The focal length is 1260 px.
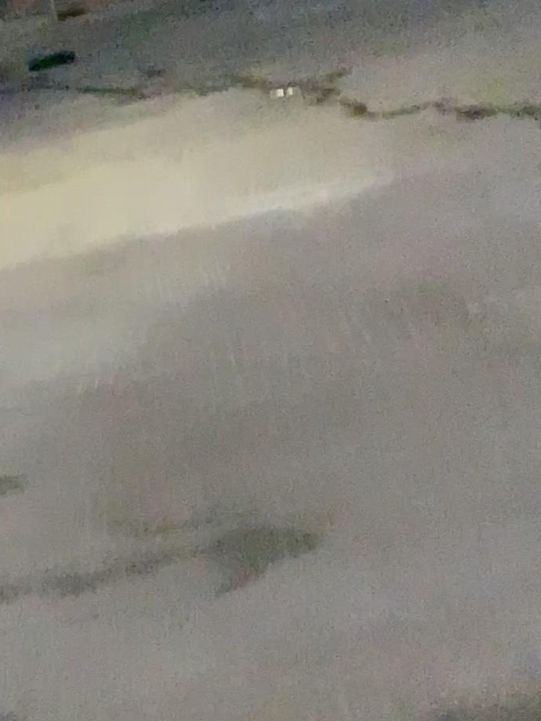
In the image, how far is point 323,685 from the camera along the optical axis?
2.72 m

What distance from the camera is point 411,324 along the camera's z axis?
16.0 ft

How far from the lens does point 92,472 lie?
4.06 meters

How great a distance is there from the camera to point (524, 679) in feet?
8.60

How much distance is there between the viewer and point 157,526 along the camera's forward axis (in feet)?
11.9

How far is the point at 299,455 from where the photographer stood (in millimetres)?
3908

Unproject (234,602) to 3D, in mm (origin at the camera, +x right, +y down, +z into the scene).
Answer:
(-90, 605, 3121)

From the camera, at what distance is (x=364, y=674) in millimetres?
2734

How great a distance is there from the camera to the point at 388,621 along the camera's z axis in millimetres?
2922

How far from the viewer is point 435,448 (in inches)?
148
